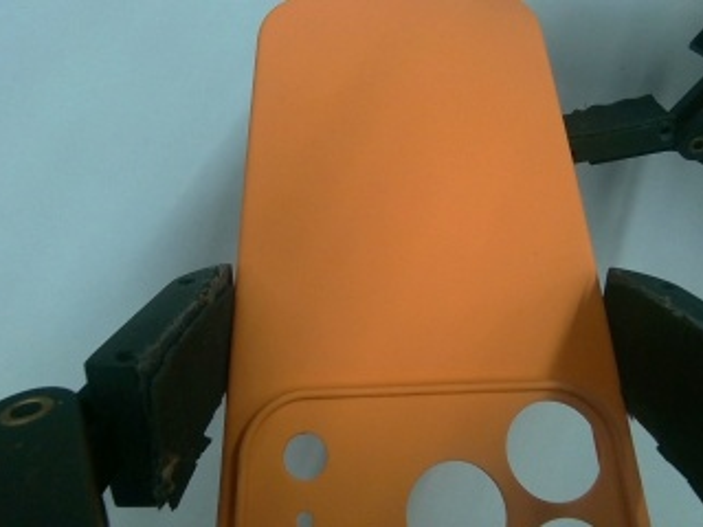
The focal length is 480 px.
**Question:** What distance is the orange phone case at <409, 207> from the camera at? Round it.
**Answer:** 9 centimeters

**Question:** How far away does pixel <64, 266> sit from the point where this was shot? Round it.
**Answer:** 18 centimeters

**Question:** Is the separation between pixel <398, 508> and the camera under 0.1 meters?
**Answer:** yes

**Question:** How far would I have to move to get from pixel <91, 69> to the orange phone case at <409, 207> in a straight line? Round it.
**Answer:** 20 centimeters

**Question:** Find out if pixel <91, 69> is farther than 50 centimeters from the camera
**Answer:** no

